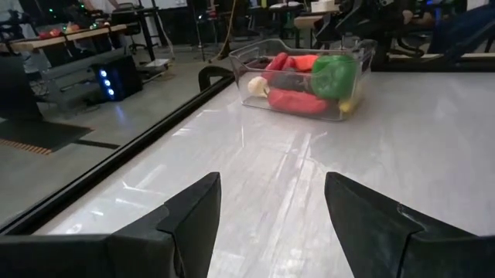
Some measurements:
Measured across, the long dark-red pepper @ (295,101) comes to 0.04 metres.
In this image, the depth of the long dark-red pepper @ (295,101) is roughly 0.47 metres.
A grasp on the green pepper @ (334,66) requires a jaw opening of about 0.07 metres.
